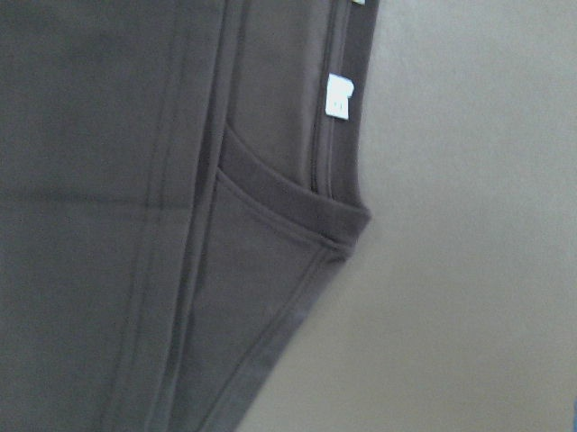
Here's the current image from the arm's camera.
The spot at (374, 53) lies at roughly 214 mm from the camera.
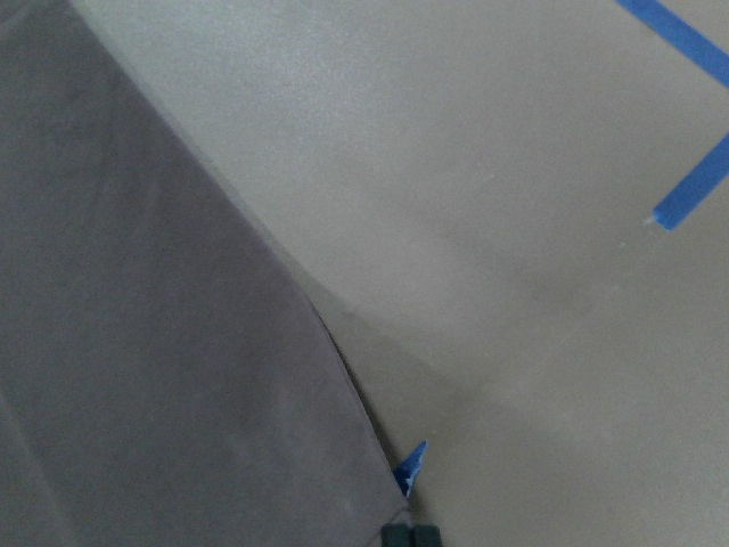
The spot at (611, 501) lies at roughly 183 mm from the camera.
